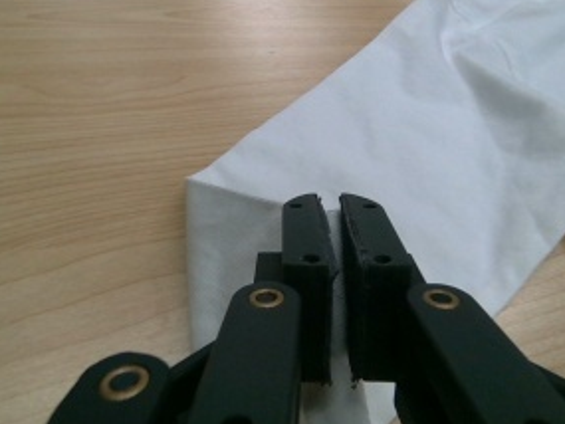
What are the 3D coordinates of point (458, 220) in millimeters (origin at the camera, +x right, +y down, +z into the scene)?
(77, 4, 186)

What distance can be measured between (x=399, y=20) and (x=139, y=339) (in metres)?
0.240

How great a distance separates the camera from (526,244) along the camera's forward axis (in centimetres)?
18.0

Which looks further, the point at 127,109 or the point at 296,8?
the point at 296,8

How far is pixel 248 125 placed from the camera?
209 millimetres

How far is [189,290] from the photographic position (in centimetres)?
15.4

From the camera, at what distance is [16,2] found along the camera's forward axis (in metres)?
0.251

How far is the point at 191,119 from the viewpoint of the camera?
20.8cm

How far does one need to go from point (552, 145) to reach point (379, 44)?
0.371ft

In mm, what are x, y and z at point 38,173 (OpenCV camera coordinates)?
(-102, -16, 182)

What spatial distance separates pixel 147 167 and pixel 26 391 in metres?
0.095

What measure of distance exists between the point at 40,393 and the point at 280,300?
10.3 cm

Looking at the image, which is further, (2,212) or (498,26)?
(498,26)

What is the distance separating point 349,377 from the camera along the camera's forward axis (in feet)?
0.289

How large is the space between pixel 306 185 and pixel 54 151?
0.111 m

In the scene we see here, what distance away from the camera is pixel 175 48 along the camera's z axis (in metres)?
0.239

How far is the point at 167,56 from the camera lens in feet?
0.770

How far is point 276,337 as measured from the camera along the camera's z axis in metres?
0.064

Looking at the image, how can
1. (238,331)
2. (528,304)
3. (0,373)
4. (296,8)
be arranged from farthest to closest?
1. (296,8)
2. (528,304)
3. (0,373)
4. (238,331)

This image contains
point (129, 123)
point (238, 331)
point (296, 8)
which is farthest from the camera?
point (296, 8)

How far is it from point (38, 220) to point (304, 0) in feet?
0.698

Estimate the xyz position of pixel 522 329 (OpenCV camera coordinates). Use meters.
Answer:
(0.090, 0.044, 0.159)
